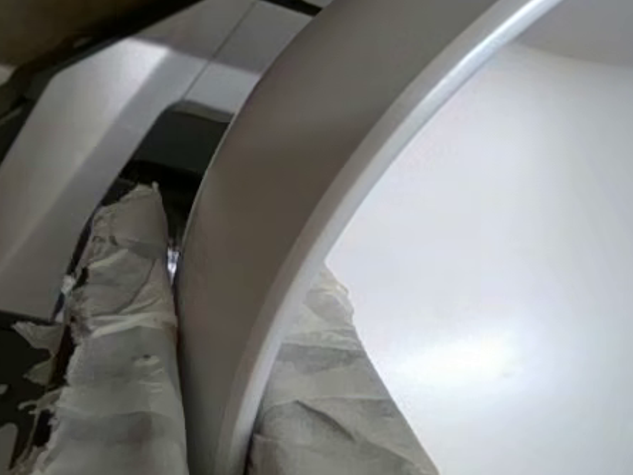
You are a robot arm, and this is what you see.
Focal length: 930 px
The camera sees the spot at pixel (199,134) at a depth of 72.2 centimetres.
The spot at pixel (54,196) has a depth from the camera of 69.4 centimetres.
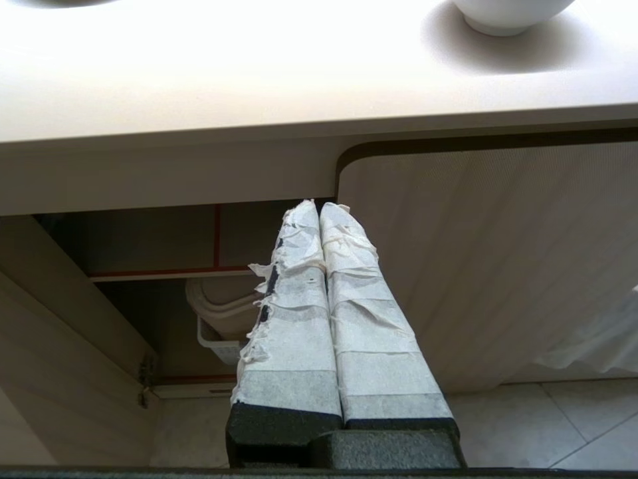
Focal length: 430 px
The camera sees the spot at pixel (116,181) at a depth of 36.2 centimetres.
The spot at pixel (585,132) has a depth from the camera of 35.3 centimetres.
